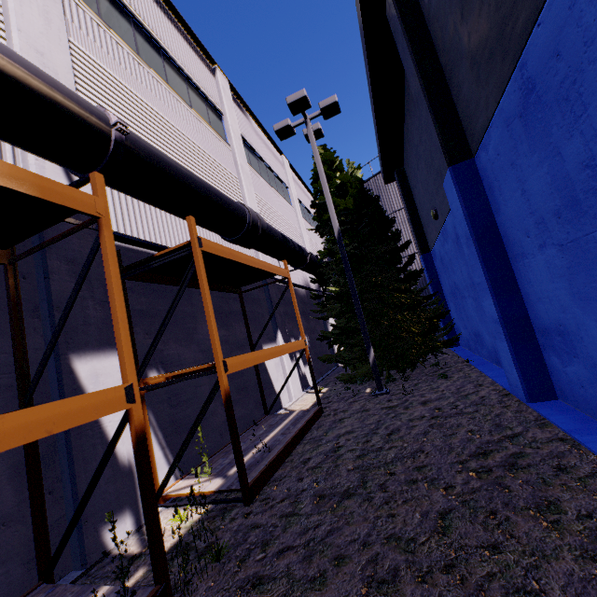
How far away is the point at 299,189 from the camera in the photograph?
24031 mm

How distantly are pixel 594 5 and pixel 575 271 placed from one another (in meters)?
2.81

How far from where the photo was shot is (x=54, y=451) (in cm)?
409

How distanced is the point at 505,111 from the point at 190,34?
13.0m

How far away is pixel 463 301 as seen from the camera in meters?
11.4

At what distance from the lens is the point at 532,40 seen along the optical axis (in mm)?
3498

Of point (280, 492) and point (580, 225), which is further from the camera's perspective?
point (280, 492)

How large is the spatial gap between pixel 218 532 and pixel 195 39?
16.2m

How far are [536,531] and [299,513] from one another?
2.65 m

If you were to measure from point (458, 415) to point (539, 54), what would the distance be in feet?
19.3

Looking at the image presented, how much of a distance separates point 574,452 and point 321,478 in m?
3.50

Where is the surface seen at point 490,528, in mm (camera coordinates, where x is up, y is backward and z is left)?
(-2303, -2990, -1920)

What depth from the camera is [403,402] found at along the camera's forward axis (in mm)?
7973

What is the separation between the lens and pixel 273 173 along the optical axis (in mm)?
18391

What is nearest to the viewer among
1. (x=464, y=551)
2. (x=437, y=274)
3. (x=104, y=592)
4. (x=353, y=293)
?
(x=464, y=551)

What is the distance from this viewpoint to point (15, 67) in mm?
3381

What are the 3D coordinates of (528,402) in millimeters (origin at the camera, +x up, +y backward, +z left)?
(-2006, -5758, -4435)

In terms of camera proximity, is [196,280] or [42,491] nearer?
[42,491]

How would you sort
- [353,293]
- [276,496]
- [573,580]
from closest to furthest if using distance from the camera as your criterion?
[573,580] < [276,496] < [353,293]

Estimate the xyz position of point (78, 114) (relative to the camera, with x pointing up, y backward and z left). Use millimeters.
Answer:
(2490, -4035, 2970)

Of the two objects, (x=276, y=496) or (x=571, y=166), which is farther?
(x=276, y=496)

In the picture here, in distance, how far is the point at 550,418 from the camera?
193 inches

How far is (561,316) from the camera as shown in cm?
464
